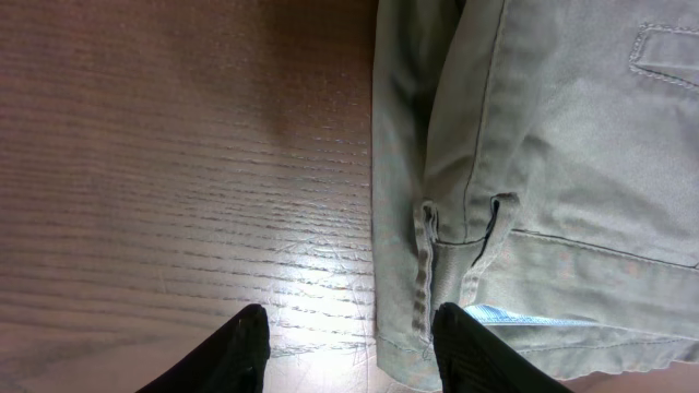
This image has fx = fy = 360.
> I need to point straight at the shorts seen at (568,164). How much left/right, how much up/down (millimeters)? Roughly is fine.
right 94 / up 18
> Tell me whether the jaws would still fall short of the shorts seen at (568,164) once pushed 120 mm along their axis. True or false?
False
